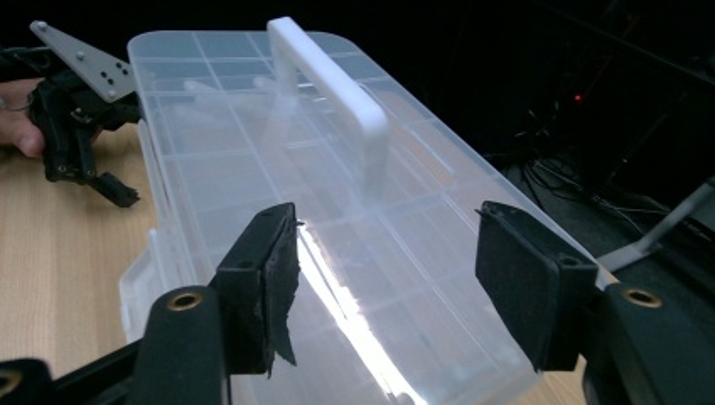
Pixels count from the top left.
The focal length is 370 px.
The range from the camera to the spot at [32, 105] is 32 cm.
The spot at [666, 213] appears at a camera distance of 163 cm.
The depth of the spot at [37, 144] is 31 cm.
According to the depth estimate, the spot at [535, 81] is 145 cm from the camera.
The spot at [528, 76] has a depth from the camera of 146 cm.
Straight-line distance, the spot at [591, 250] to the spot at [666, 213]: 50 cm.
